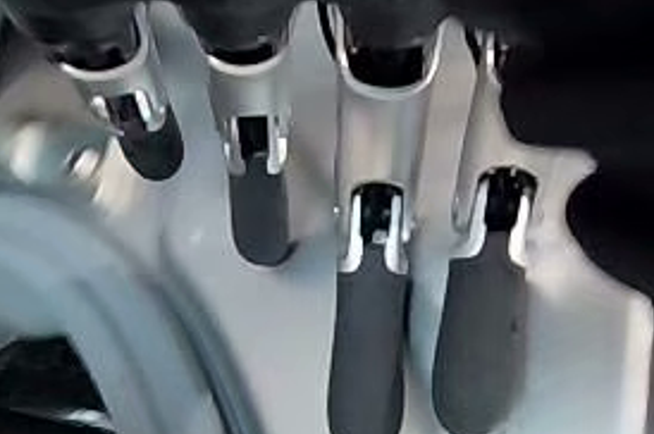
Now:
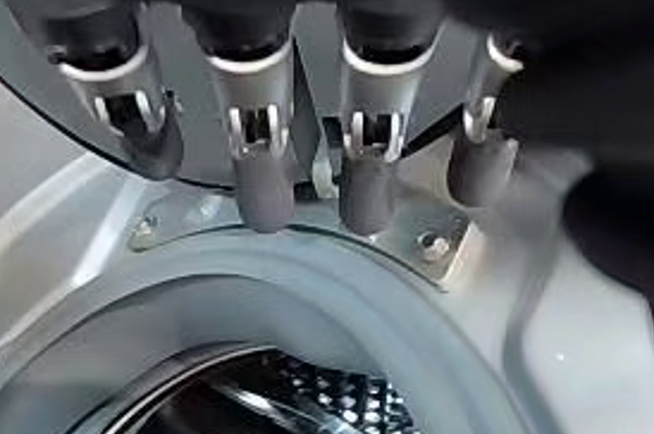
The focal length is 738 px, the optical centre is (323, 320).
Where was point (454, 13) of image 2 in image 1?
on the gripper
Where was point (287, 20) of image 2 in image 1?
on the gripper
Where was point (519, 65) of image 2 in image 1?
on the gripper
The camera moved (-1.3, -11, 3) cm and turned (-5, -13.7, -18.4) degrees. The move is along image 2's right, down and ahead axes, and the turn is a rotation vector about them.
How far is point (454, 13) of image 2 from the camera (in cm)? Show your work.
In image 1: it moves with the camera, so can't triangulate
Estimated depth ≈ 7.3 cm
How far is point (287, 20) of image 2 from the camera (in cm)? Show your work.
In image 1: it moves with the camera, so can't triangulate
Estimated depth ≈ 11.8 cm
